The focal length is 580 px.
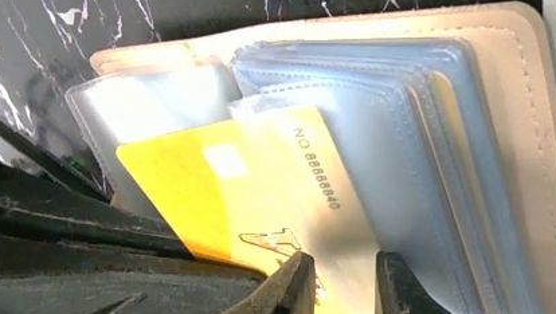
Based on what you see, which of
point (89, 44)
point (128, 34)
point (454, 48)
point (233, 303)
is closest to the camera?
point (454, 48)

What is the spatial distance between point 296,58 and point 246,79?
1.7 cm

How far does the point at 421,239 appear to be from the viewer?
13.5cm

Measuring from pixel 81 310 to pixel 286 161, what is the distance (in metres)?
0.071

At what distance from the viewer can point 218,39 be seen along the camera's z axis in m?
0.161

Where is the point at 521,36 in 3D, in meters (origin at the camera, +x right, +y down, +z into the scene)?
(0.040, -0.020, 0.091)

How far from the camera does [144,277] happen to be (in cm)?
15.9

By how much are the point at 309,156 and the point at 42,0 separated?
156mm

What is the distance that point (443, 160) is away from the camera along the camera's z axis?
0.116m

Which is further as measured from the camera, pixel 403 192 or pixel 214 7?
pixel 214 7

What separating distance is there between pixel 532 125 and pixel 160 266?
10.5 cm

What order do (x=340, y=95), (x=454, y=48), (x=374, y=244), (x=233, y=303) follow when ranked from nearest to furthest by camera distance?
(x=454, y=48), (x=340, y=95), (x=374, y=244), (x=233, y=303)

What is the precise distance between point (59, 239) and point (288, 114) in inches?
2.94

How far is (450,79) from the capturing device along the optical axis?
0.104m

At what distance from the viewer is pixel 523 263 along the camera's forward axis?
0.120 meters

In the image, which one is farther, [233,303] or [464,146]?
[233,303]

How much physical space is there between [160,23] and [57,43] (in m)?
0.094

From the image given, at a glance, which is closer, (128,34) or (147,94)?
(147,94)

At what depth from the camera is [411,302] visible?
0.328 ft

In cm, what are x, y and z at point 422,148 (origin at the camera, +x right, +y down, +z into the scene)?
(3.0, -0.2, 11.7)

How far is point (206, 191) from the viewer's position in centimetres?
16.1

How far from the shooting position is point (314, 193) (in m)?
0.147

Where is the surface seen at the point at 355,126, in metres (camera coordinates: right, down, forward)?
(0.017, -0.006, 0.125)
